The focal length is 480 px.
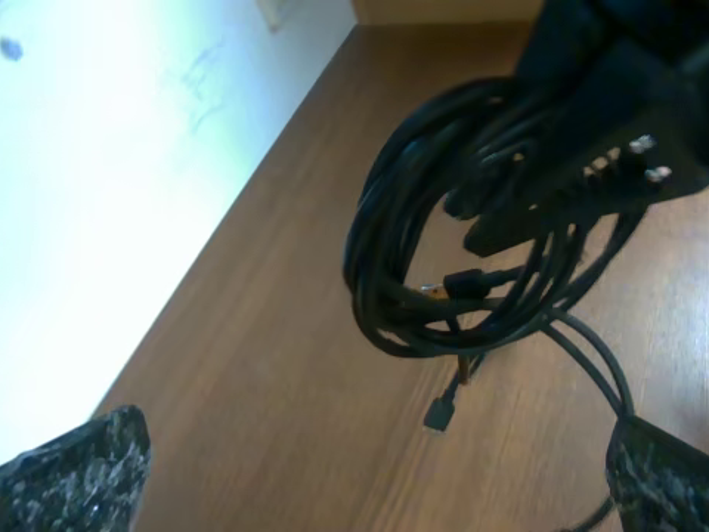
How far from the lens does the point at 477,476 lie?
0.442 metres

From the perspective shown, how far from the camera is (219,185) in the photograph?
74.3cm

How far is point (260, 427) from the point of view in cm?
54.1

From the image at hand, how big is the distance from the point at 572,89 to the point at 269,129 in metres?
0.734

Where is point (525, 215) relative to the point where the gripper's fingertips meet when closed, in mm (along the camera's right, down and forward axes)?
(49, -50, 57)

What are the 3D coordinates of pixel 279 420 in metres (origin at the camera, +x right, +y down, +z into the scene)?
(-0.082, 0.172, 0.540)

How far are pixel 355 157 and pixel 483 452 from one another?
1.549 feet

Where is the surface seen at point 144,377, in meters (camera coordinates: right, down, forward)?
(-0.269, 0.143, 0.634)

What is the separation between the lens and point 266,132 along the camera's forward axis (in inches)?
31.80

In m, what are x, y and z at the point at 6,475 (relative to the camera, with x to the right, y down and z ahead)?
(-0.048, 0.029, 0.069)

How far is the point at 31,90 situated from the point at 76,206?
12.5cm

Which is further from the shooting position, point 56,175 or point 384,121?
point 384,121

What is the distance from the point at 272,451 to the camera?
1.709 feet

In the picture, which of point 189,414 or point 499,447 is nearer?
point 499,447

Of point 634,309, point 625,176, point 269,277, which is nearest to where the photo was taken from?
point 625,176

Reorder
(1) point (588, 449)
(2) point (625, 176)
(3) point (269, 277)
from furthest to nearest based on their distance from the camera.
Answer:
(3) point (269, 277)
(1) point (588, 449)
(2) point (625, 176)

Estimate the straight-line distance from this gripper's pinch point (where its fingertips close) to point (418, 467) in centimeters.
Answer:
40.7

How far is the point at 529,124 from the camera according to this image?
0.134 m

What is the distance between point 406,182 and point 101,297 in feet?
1.912

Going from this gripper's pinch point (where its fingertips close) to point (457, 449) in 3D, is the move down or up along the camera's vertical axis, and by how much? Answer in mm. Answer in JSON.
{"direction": "down", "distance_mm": 145}

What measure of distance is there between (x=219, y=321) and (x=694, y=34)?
61.3 centimetres

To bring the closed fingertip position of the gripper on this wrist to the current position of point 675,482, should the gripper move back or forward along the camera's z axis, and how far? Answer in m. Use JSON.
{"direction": "back", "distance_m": 0.022}

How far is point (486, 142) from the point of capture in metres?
0.136

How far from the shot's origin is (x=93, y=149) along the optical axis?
0.570m

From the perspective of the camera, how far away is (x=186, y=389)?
60.2cm

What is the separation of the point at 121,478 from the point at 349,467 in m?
0.433
